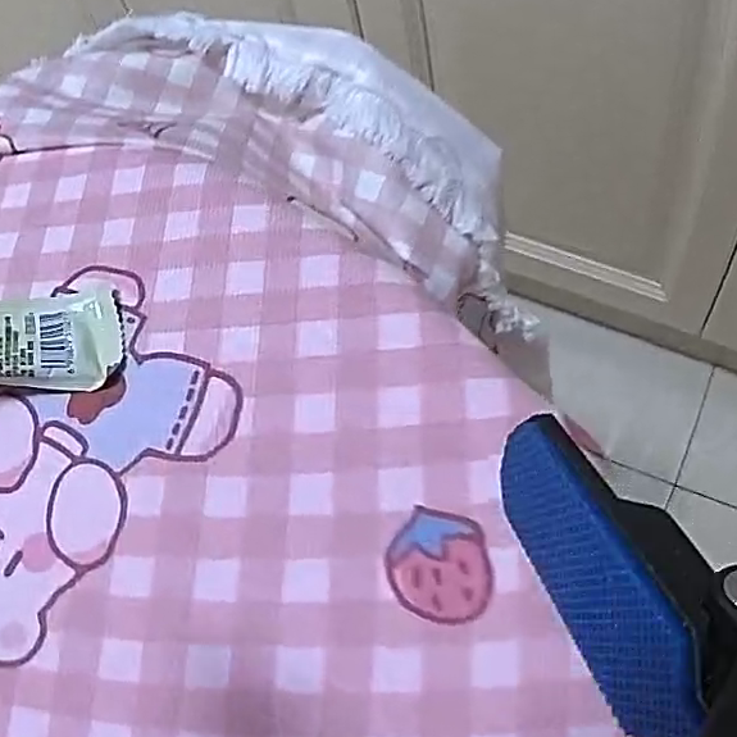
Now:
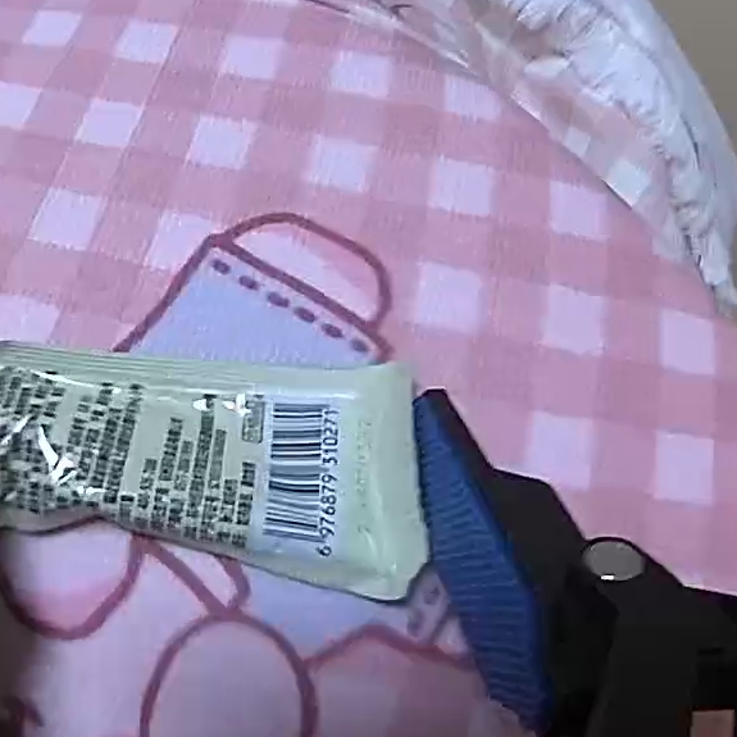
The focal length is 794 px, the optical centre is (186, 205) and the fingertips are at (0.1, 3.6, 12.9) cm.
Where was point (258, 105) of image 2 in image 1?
[75, 214]
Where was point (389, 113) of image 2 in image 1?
[140, 197]
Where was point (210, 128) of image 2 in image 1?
[52, 233]
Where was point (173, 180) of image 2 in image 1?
[36, 264]
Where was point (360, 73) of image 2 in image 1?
[127, 180]
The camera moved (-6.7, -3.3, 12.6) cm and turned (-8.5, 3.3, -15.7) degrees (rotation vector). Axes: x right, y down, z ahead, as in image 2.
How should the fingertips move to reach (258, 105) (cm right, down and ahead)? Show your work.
Match in image 1: (75, 214)
Lens distortion: small
With the camera's turn undone = (75, 214) rotated by (8.5, -3.3, 15.7) degrees = (45, 59)
Shift in x = 45 - 258 = -213 px
Pixels from centre = 45 - 186 = -141 px
Depth = (focal length * move right - pixels from centre * move ahead) / shift = (794 * (-6.7) - (-141) * 12.6) / (-213) = (-5319.8 - (-1776.6)) / (-213) = -3543.2 / (-213) = 16.6 cm
Right of the camera = (x - centre x) * depth / focal length = (258 - 186) * 16.6 / 794 = 1.5 cm
Down from the camera = (y - centre y) * depth / focal length = (105 - 205) * 16.6 / 794 = -2.1 cm
Offset = (right, down, depth) - fingertips = (1.5, -2.1, 16.6) - (0.1, 3.6, 12.9) = (1.4, -5.7, 3.7) cm
Is that point where the fingertips would close? no
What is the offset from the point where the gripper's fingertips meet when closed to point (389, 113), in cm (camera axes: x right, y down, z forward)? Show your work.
Match in image 1: (140, 197)
Lens distortion: small
With the camera's turn undone = (140, 197) rotated by (8.5, -3.3, 15.7) degrees = (114, 60)
Shift in x = 114 - 389 = -275 px
Pixels from centre = 114 - 186 = -72 px
Depth = (focal length * move right - pixels from centre * move ahead) / shift = (794 * (-6.7) - (-72) * 12.6) / (-275) = (-5319.8 - (-907.2)) / (-275) = -4412.6 / (-275) = 16.0 cm
Right of the camera = (x - centre x) * depth / focal length = (389 - 186) * 16.0 / 794 = 4.1 cm
Down from the camera = (y - centre y) * depth / focal length = (113 - 205) * 16.0 / 794 = -1.9 cm
Offset = (right, down, depth) - fingertips = (4.1, -1.9, 16.0) - (0.1, 3.6, 12.9) = (4.0, -5.5, 3.1) cm
Is that point where the fingertips would close? no
